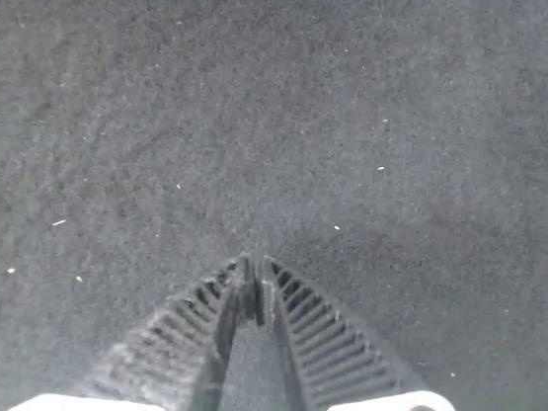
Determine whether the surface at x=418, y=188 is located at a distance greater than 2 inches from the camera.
Yes
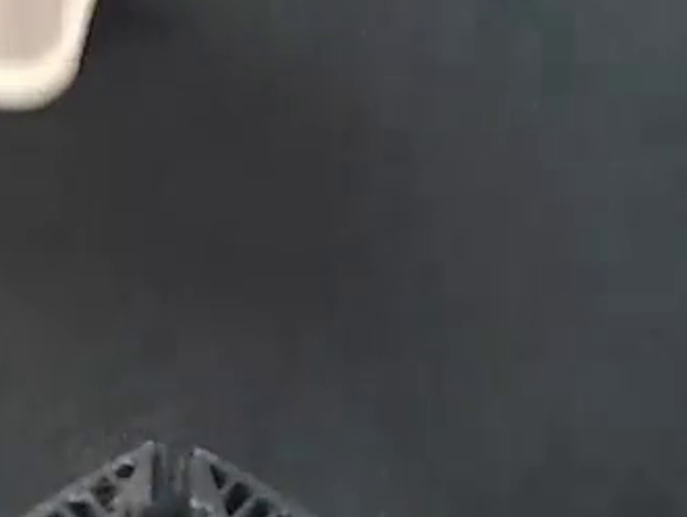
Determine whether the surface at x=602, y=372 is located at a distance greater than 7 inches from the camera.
Yes
